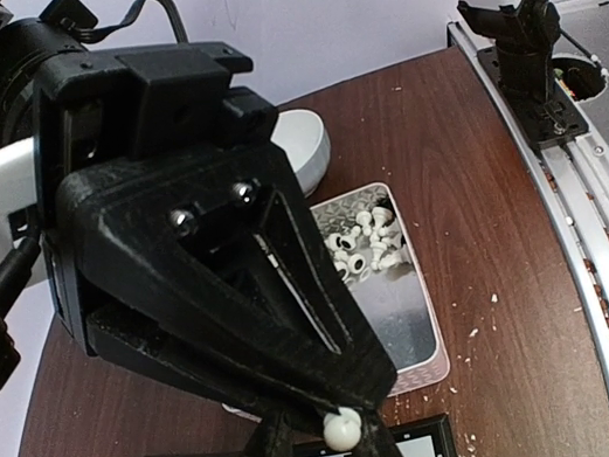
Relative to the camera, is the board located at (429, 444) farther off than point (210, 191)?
Yes
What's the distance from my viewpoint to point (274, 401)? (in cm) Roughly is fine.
Roughly 9 cm.
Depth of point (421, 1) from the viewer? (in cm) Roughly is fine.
It's about 51 cm away.
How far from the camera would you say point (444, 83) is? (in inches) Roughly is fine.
18 in from the camera.
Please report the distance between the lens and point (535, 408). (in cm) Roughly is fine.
I'd say 22 cm.
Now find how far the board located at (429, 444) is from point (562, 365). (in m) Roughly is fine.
Roughly 0.11 m in a straight line.
